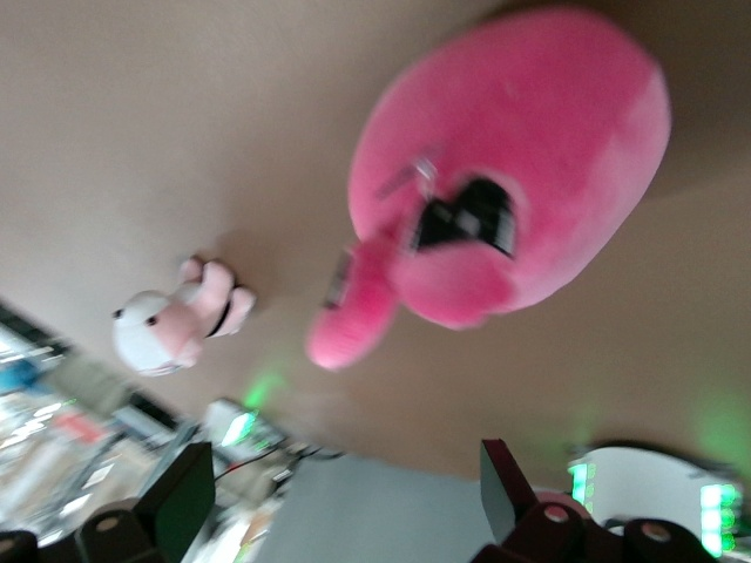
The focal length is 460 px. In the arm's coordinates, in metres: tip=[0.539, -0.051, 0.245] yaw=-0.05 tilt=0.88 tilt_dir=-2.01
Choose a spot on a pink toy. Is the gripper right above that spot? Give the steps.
Pink toy: at (512, 149)
Spot straight below the gripper: (420, 297)
Gap right in the picture ≈ 0.019 m
Gap up in the picture ≈ 0.049 m
Picture right, in the arm's axes = (cos(yaw), sin(yaw)) = (cos(-0.05), sin(-0.05)) = (0.999, -0.050)
Picture up, in the arm's axes = (-sin(yaw), cos(yaw)) = (0.050, 0.999)
Move = gap right * picture right + gap up * picture up = 0.019 * (0.999, -0.050) + 0.049 * (0.050, 0.999) = (0.021, 0.048) m
Goal = tip + move = (0.539, -0.051) + (0.021, 0.048) = (0.560, -0.003) m
Length of the move = sqrt(0.021^2 + 0.048^2) = 0.052 m
Lined up (within 0.02 m)? 0.052 >= 0.02, so no
